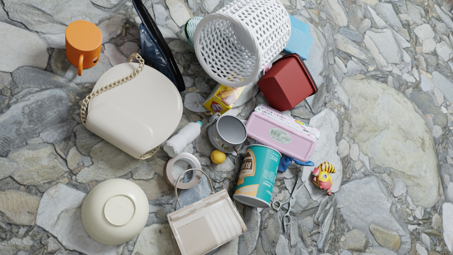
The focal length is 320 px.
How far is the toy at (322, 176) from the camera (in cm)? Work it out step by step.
Opposite edges: (328, 161), (328, 195)
Real span ≈ 10.4 cm
Apparent span = 195 - 161 = 34 px
Distance = focal length × real span / apparent span = 320 × 10.4 / 34 = 97.9 cm
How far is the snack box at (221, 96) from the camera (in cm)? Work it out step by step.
Opposite edges: (203, 105), (245, 86)
Real span ≈ 13.1 cm
Apparent span = √((245 - 203)² + (105 - 86)²) = 46 px
Distance = focal length × real span / apparent span = 320 × 13.1 / 46 = 91.1 cm
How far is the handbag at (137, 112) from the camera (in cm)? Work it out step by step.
Opposite edges: (97, 80), (169, 137)
Real span ≈ 22.2 cm
Apparent span = √((169 - 97)² + (137 - 80)²) = 92 px
Distance = focal length × real span / apparent span = 320 × 22.2 / 92 = 77.2 cm
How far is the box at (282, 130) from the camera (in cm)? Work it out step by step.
Opposite edges: (248, 118), (314, 148)
Real span ≈ 20.9 cm
Apparent span = √((314 - 248)² + (148 - 118)²) = 72 px
Distance = focal length × real span / apparent span = 320 × 20.9 / 72 = 92.9 cm
